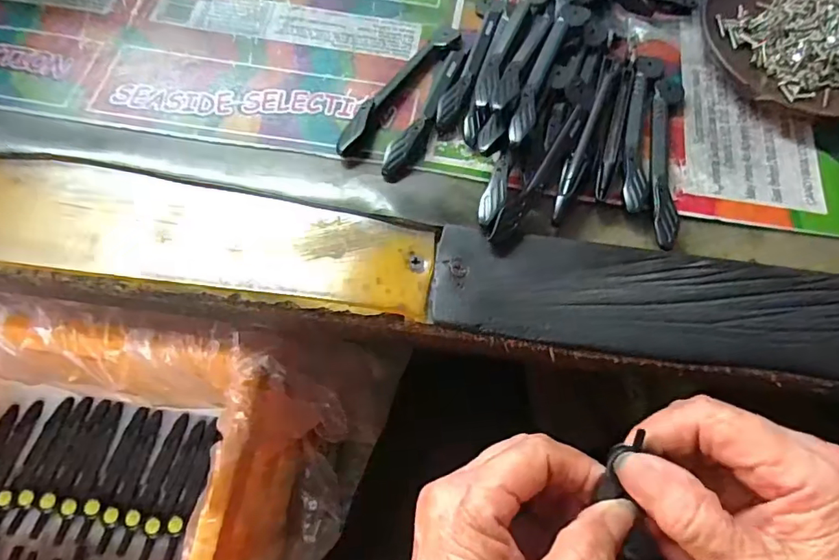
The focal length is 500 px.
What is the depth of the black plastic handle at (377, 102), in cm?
27.1
